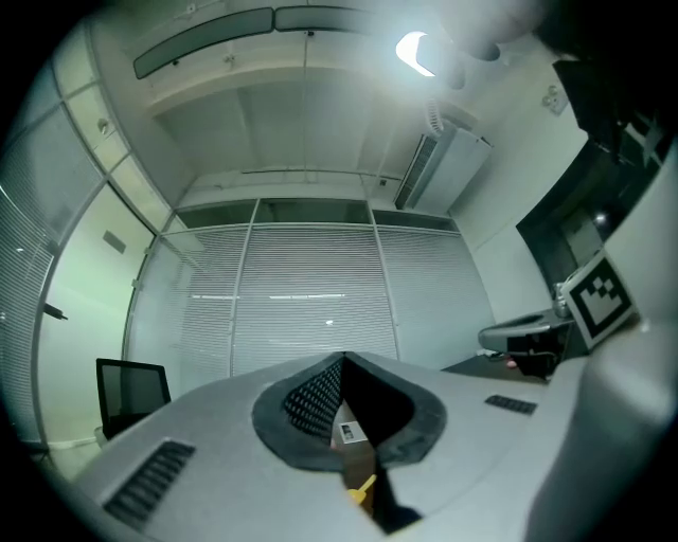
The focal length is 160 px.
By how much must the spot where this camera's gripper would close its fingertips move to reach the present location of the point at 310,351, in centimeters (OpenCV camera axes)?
(-23.4, 53.0, 97.0)

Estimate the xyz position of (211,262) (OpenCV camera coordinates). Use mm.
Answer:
(-1227, -93, 1259)

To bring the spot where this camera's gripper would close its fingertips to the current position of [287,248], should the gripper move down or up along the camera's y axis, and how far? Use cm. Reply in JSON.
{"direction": "up", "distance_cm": 27.3}

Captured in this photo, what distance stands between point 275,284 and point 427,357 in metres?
1.407

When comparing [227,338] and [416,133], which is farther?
[416,133]

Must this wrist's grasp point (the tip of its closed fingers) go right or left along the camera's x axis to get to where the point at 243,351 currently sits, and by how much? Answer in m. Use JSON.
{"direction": "left", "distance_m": 0.736}

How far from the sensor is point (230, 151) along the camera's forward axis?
1596mm

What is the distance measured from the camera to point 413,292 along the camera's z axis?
1403 mm

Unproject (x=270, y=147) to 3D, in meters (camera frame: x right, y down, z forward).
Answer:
(-0.937, -1.637, 1.688)

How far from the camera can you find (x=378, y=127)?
5.115ft

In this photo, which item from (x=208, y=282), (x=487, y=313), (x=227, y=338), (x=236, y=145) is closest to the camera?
(x=227, y=338)

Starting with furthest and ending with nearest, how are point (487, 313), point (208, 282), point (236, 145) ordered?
point (236, 145) > point (487, 313) > point (208, 282)

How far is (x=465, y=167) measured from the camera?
1321mm

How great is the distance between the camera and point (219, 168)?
178.7 centimetres

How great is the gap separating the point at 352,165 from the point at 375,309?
2025 mm

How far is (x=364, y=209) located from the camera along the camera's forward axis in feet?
5.986

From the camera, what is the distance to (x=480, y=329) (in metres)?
1.303

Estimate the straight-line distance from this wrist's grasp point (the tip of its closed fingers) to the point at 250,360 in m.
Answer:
1.248

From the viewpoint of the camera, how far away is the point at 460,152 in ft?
3.901

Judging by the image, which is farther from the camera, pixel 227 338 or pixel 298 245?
pixel 298 245

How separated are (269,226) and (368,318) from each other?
1282mm

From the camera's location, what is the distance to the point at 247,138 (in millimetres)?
1492

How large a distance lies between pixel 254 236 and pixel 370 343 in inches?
56.27

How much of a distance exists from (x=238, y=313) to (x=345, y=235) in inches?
47.26

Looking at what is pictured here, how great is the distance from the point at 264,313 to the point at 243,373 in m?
0.472

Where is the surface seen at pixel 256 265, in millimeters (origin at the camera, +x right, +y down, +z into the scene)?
(-751, -59, 1314)

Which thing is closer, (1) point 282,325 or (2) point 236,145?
(1) point 282,325
